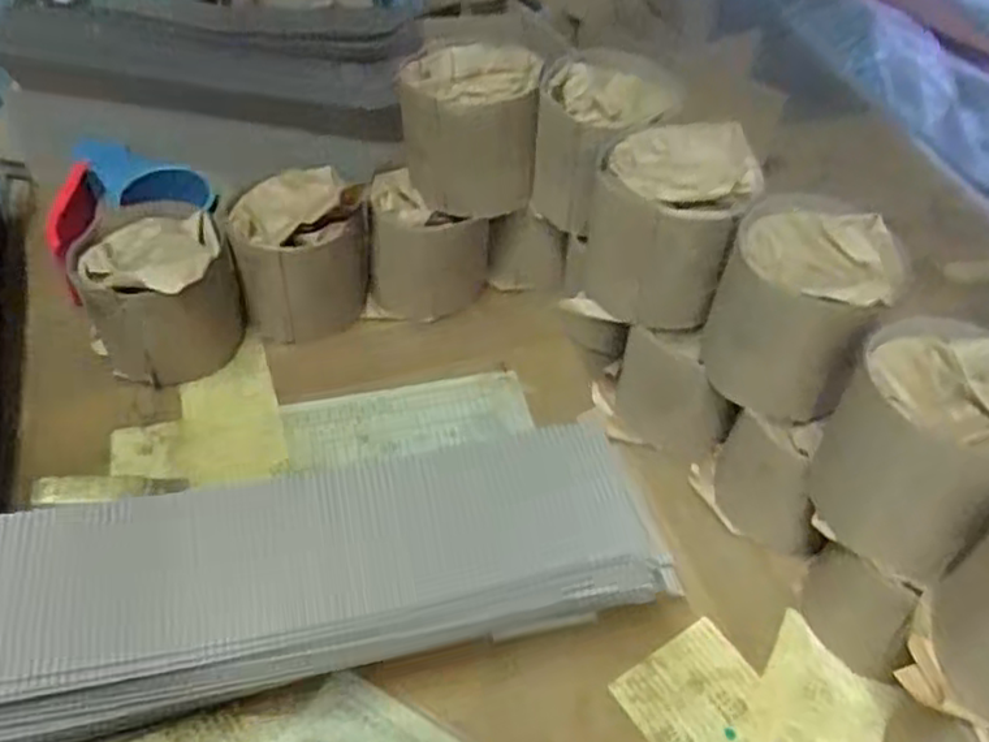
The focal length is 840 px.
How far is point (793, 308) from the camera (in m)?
0.47
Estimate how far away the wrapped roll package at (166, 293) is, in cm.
63.0
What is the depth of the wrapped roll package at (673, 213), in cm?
55.3
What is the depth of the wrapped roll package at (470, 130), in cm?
62.1
